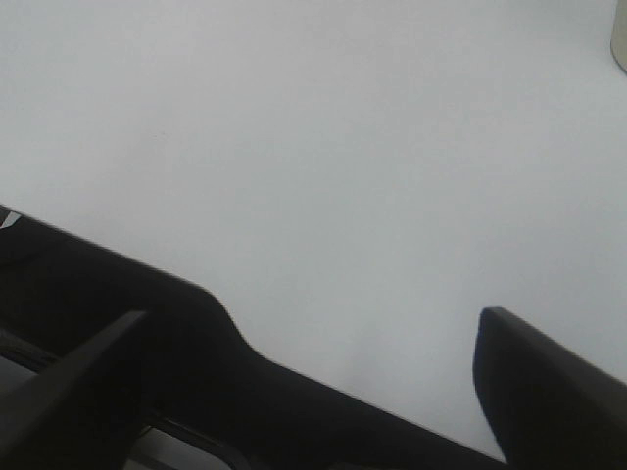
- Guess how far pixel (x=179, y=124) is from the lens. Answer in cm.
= 36.4
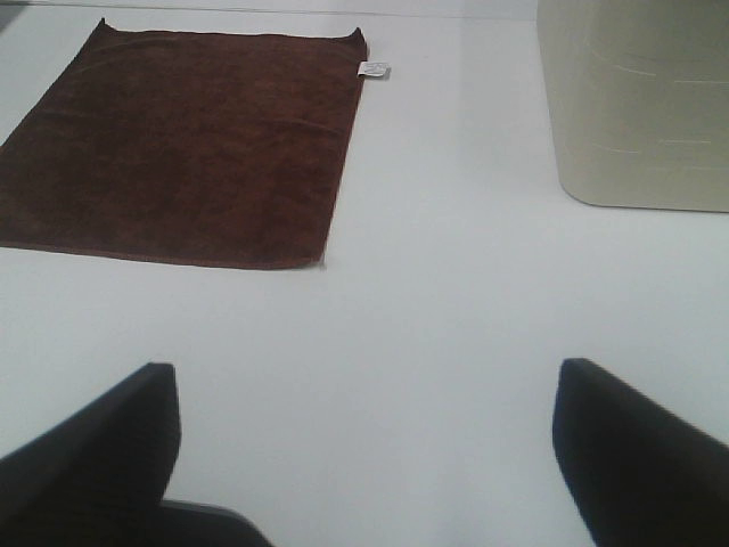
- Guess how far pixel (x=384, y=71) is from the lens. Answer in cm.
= 59.2
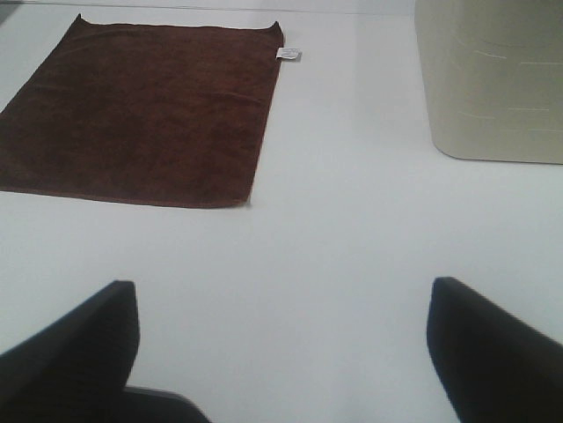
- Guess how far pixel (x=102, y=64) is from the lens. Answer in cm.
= 58.9
